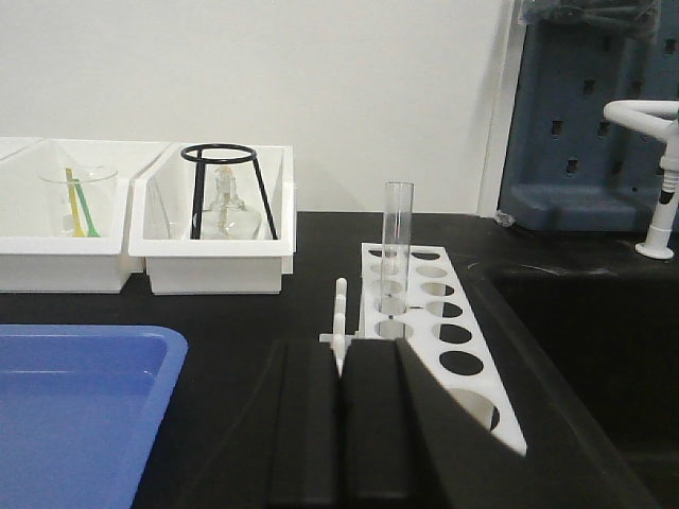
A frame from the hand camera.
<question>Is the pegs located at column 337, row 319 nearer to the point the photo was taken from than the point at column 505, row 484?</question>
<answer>no</answer>
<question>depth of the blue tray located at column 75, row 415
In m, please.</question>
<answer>0.368 meters</answer>
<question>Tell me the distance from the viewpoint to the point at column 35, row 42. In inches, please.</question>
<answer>27.2 inches</answer>
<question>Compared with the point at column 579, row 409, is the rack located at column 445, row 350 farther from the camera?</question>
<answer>no</answer>
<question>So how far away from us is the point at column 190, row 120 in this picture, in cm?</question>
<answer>74.2 centimeters</answer>
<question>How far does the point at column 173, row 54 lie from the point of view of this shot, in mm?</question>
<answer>708 millimeters</answer>
